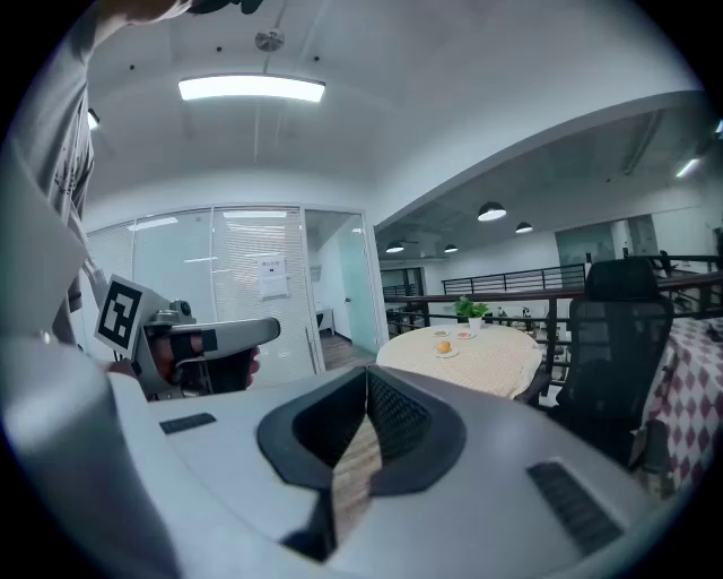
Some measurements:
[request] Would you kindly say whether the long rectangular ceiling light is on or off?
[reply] The long ceiling light is on.
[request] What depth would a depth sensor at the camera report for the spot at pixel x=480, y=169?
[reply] 1.24 meters
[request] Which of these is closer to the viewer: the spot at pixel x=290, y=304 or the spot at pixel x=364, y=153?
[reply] the spot at pixel x=290, y=304
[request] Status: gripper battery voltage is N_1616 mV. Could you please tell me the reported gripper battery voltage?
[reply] N_1616 mV
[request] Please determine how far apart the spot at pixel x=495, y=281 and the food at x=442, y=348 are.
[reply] 6.72 meters
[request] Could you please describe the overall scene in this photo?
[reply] This is an indoor office-like space with white walls, a glass partition with blinds, and a black railing. A round table with a light cloth holds a green potted plant and plates, with a black mesh office chair nearby. A gripper fills the foreground, and part of a person holding another device is visible on the left.
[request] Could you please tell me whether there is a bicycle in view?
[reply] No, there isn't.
